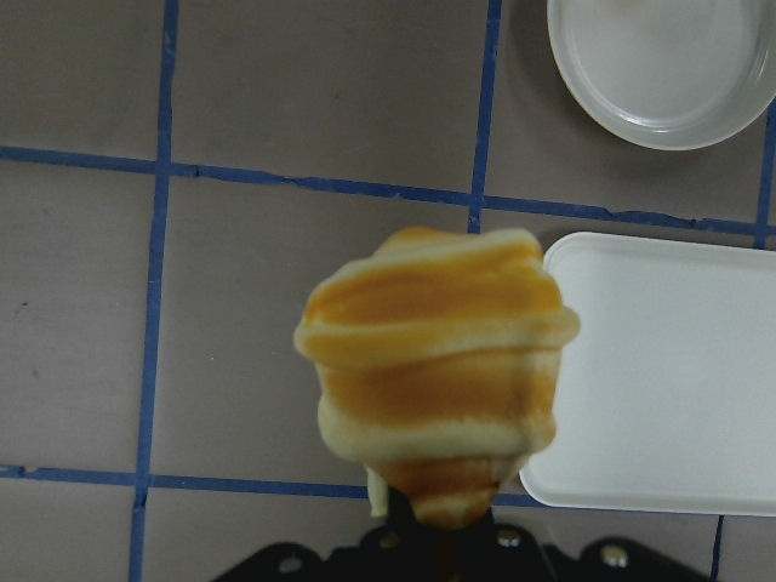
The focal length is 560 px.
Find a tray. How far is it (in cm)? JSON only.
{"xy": [667, 393], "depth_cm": 46.2}
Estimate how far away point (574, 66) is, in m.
0.426
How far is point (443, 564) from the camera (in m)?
0.114
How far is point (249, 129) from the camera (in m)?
0.421
